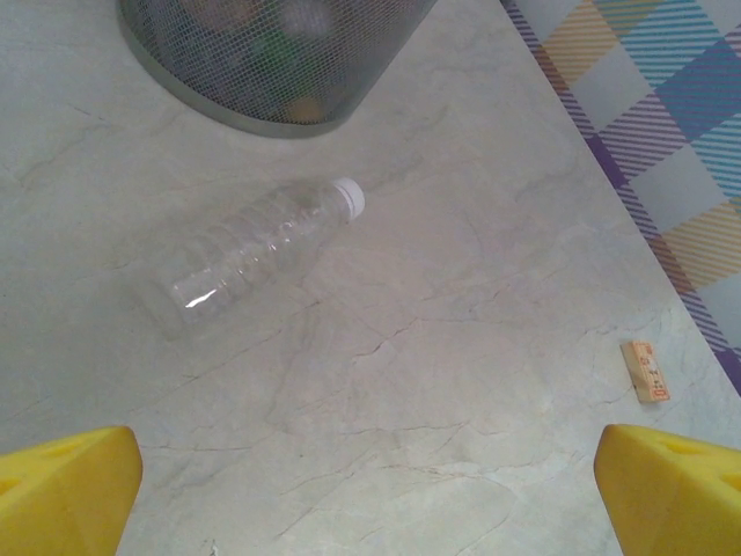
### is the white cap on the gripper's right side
No

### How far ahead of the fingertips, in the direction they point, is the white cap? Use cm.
Estimated 24 cm.

